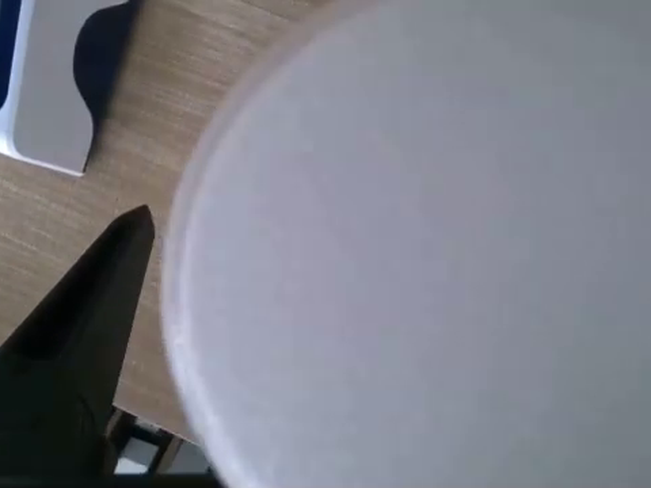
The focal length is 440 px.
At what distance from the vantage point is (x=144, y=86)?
20.2 cm

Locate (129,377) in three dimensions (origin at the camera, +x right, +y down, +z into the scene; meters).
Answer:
(-0.096, 0.066, 0.210)

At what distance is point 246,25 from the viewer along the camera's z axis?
19.8cm

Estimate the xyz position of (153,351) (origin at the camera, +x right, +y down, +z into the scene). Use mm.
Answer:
(-83, 52, 207)

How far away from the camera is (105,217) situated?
0.677ft

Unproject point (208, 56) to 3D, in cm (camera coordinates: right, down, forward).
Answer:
(-5.4, -8.7, 19.9)

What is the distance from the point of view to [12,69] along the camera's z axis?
0.461 feet

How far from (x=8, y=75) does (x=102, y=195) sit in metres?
0.073

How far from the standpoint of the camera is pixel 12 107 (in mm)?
144

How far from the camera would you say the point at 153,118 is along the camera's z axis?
202 millimetres

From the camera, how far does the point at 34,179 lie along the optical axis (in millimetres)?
208

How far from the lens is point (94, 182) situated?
0.206m

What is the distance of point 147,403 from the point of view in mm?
208

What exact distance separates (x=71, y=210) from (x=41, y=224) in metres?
0.018
